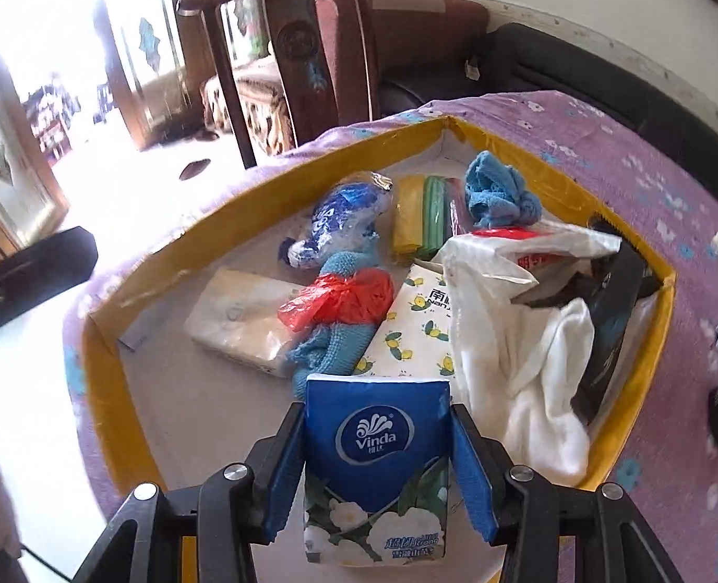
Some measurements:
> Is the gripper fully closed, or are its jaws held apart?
The gripper is partly open, with its jaws held apart by the item between them.
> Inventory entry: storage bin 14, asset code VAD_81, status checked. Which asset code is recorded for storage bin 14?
VAD_81
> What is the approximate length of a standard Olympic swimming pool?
50 metres
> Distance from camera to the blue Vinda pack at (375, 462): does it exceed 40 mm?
yes
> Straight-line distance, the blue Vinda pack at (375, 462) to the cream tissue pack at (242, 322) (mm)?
95
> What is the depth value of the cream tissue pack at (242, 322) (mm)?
152
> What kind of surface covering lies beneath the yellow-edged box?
A purple floral cloth
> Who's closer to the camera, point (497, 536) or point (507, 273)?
point (497, 536)
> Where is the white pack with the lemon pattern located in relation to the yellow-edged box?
The lemon-patterned pack is inside the yellow-edged box.
